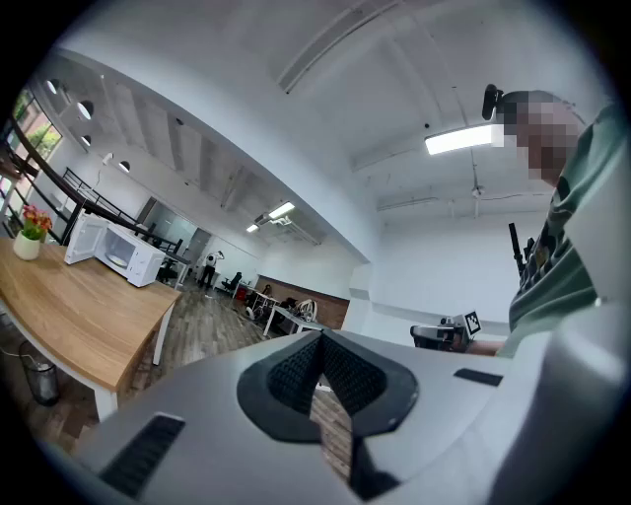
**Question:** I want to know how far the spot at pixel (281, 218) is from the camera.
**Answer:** 12.1 feet

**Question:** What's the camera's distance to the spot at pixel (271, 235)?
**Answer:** 19.3 feet

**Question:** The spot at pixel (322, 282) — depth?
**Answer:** 11.5 feet

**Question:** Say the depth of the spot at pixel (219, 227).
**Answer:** 17.2 feet

